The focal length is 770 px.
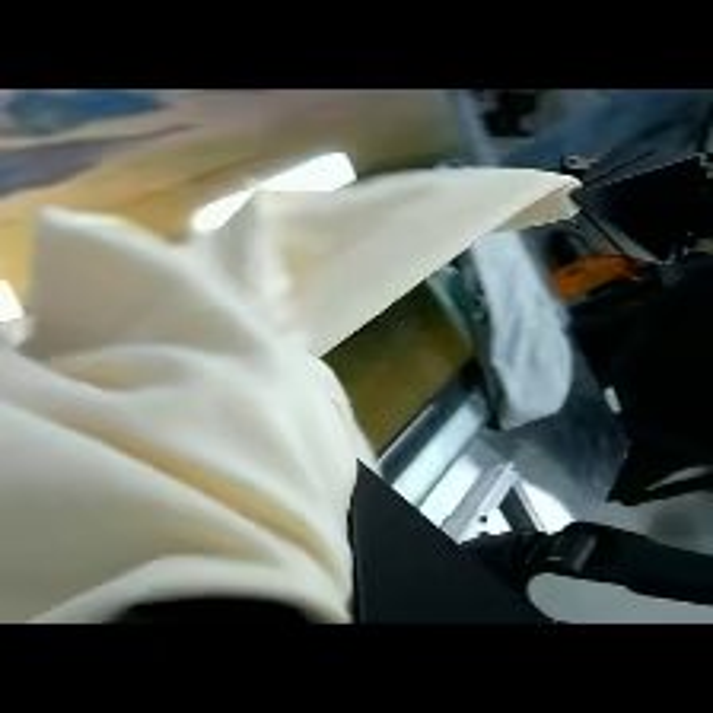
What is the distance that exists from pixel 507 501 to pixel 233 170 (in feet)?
1.65

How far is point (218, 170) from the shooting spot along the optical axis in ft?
2.44

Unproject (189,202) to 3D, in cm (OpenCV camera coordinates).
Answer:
(-13.2, -15.4, 70.6)

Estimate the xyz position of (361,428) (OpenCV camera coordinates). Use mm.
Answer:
(30, 61, 790)

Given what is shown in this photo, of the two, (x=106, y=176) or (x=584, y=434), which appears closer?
(x=106, y=176)

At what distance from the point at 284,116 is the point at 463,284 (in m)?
0.29

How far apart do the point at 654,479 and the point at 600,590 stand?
104.5 centimetres

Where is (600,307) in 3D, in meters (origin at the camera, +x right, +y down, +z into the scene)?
(0.584, -0.135, 1.668)

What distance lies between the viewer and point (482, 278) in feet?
3.00

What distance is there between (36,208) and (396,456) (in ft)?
1.42

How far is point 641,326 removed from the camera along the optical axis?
61.51 inches

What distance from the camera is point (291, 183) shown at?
2.670 ft

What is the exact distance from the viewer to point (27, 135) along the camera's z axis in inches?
24.27

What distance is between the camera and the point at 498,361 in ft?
3.09

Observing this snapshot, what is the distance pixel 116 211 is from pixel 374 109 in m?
0.43

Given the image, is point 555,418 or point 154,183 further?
point 555,418

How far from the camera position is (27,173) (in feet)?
1.99

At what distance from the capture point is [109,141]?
672 millimetres

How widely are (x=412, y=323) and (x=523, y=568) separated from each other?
12.14 inches

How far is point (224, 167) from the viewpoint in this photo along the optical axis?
74.9cm

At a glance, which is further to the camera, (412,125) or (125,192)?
(412,125)
